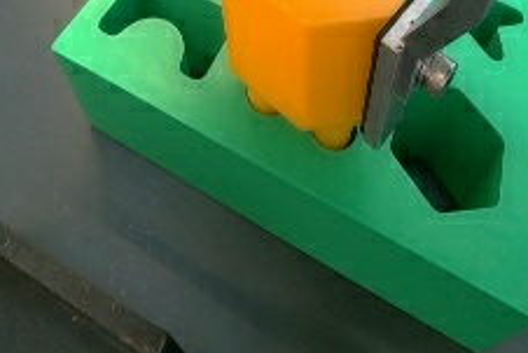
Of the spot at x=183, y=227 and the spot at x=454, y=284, the spot at x=183, y=227 is lower.
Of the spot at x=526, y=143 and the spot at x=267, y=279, the spot at x=267, y=279 is lower.
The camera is 18 cm above the tabletop.
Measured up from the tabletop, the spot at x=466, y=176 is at 2 cm.
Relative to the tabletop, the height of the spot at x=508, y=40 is 5 cm.
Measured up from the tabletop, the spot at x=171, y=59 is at 5 cm.
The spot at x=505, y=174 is 5 cm above the tabletop.
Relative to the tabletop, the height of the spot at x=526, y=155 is 5 cm.
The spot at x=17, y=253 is 5 cm above the tabletop.
